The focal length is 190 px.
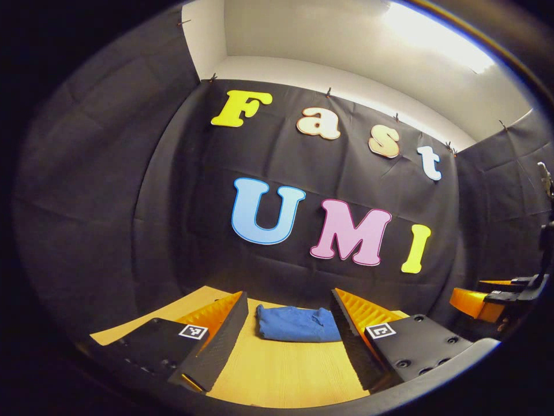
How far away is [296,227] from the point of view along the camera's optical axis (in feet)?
2.331

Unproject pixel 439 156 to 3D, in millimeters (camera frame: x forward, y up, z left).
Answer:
(650, 323, -847)

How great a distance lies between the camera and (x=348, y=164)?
0.702m

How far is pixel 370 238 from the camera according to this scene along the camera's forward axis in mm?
682

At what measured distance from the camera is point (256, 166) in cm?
72.9

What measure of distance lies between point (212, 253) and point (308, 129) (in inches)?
28.83

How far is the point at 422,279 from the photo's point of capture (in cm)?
62.6

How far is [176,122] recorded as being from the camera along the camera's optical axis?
693mm

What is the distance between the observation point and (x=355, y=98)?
826 mm

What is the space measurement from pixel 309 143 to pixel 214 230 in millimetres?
570

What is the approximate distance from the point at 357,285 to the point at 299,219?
1.379ft

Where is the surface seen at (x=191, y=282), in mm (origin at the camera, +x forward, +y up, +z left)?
(747, -400, 416)

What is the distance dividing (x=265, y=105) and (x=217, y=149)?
0.321 metres

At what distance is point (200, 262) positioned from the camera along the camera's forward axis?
74.3 cm

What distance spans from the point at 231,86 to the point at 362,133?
0.720 metres

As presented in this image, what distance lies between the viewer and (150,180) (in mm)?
665

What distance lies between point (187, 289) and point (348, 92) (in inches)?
59.09

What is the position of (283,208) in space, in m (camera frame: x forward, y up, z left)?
(0.712, -0.001, -0.026)
